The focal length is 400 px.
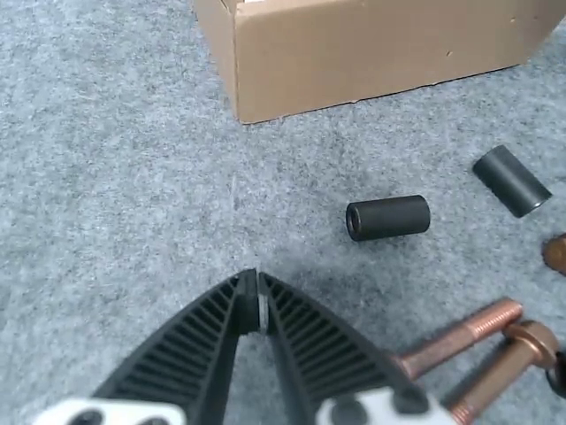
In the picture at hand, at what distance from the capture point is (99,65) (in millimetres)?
226

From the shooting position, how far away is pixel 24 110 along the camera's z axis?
0.209 metres

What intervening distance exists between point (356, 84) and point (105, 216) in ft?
0.469

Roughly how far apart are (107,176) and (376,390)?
0.164 meters

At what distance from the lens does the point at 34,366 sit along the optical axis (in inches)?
6.13

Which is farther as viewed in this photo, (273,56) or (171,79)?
(171,79)

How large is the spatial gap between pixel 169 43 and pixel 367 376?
0.727ft

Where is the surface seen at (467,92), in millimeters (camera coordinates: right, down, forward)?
(110, -71, 237)

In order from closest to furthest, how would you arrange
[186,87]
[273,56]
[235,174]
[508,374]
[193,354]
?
1. [193,354]
2. [508,374]
3. [273,56]
4. [235,174]
5. [186,87]

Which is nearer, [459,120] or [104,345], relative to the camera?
[104,345]

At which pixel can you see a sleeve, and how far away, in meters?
(387,217), 0.178 meters

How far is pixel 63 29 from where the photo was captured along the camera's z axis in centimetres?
23.6

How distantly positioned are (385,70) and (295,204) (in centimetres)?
8.7

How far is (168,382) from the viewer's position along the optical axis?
0.083 meters

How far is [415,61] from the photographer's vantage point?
0.212 metres

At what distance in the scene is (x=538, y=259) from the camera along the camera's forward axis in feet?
0.628

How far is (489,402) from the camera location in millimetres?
153

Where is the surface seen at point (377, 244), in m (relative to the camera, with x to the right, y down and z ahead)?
(0.045, 0.015, 0.189)

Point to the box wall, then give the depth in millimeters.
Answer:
(371, 52), 195 millimeters
